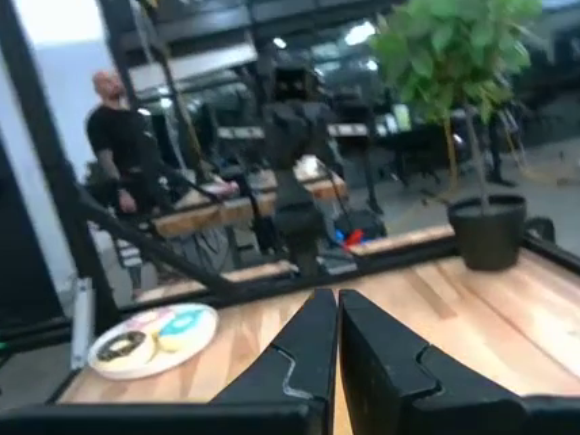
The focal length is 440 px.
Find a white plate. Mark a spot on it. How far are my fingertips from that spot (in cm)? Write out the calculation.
Where the fingertips would meet: at (345, 311), depth: about 10.9 cm
White plate: at (148, 321), depth: about 69.0 cm
Ahead = object depth - fingertip depth = 69.0 - 10.9 = 58.1 cm
Right of the fingertips: about -25.2 cm
Down from the fingertips: about 11.5 cm
Total distance = sqrt(ahead^2 + right^2 + down^2) = sqrt(58.1^2 + (-25.2)^2 + 11.5^2) = 64.4 cm
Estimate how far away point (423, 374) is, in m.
0.07
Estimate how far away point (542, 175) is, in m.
4.75
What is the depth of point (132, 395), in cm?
55.4
